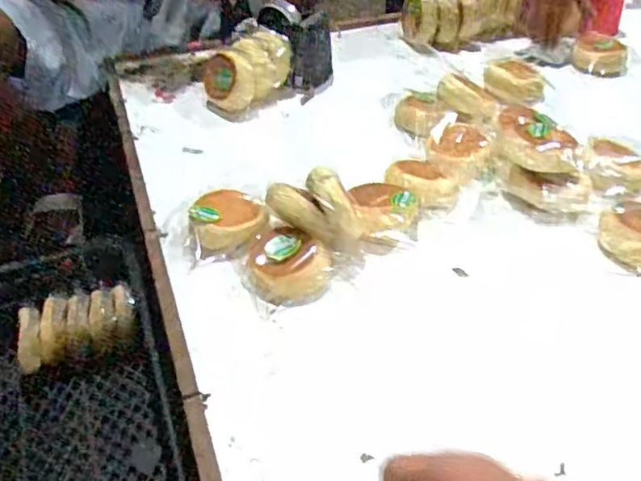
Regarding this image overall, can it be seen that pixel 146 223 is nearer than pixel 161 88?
Yes

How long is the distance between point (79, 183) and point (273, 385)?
2.121 feet

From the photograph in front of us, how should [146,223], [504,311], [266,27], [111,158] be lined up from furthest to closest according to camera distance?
[111,158] → [266,27] → [146,223] → [504,311]

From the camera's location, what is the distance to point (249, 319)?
2.067 ft

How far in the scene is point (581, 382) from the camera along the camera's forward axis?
596mm

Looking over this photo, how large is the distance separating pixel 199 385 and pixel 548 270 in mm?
400

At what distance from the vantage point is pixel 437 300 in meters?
0.658

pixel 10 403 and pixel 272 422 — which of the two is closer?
pixel 272 422

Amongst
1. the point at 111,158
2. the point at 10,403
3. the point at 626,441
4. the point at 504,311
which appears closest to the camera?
the point at 626,441

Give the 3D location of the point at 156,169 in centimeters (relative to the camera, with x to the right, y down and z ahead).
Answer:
(-21.9, -9.5, 80.9)

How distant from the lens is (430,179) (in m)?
0.752

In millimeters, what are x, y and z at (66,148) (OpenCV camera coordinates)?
(-428, -156, 1025)

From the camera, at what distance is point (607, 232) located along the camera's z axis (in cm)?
69.2

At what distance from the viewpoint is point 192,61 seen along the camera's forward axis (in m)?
1.054

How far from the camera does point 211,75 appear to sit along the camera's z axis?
91.9 cm

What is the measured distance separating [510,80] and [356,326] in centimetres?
51.5

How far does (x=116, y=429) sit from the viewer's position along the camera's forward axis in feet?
2.893

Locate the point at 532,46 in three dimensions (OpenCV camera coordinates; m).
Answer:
(0.375, -0.343, 1.075)

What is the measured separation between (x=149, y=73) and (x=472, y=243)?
616mm

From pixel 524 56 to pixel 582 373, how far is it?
67.3cm

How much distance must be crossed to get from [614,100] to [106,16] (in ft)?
2.887

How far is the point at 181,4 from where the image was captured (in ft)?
3.838

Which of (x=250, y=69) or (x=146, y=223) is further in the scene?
(x=250, y=69)
